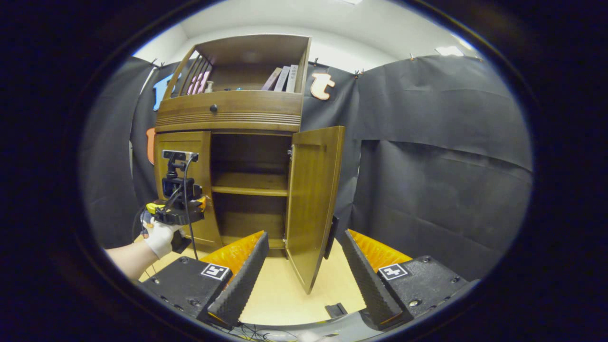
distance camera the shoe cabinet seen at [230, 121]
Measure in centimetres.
40.0 centimetres
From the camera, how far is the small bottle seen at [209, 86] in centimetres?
58.0 centimetres
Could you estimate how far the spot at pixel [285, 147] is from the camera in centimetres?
82.4 centimetres
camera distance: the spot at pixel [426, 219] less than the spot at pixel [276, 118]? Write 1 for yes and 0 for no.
0
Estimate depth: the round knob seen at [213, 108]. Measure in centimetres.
36.5 centimetres
